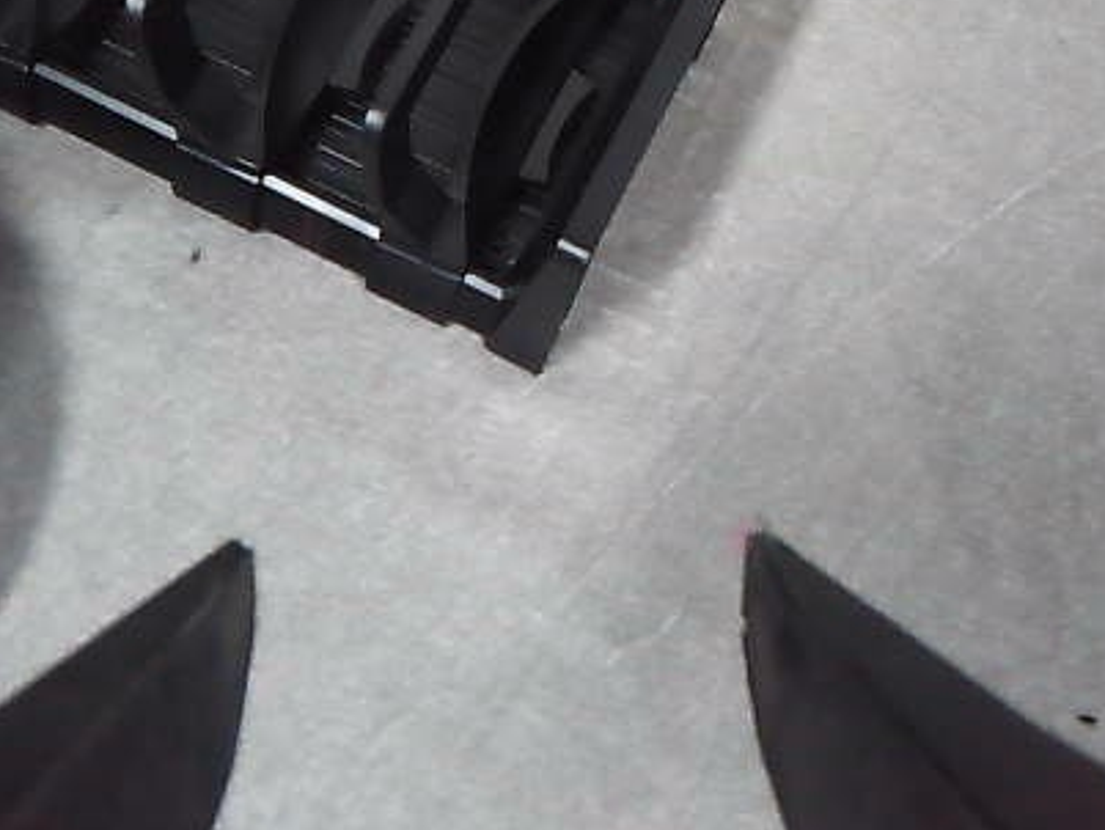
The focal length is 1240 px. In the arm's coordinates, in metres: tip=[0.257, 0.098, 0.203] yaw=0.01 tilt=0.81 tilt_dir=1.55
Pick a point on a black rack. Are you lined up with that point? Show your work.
Black rack: at (339, 64)
Going straight down, the gripper lands at: (460, 739)
Gap right in the picture ~ -0.037 m
Gap up in the picture ~ 0.165 m
Picture right, in the arm's axes = (cos(yaw), sin(yaw)) = (cos(0.01), sin(0.01)) = (1.000, 0.010)
Picture up, in the arm's axes = (-sin(yaw), cos(yaw)) = (-0.010, 1.000)
Move = gap right * picture right + gap up * picture up = -0.037 * (1.000, 0.010) + 0.165 * (-0.010, 1.000) = (-0.039, 0.165) m
New position = tip + move = (0.257, 0.098) + (-0.039, 0.165) = (0.218, 0.263) m
Length of the move = sqrt((-0.039)**2 + 0.165**2) = 0.170 m
Lined up (within 0.02 m)? 0.170 >= 0.02, so no
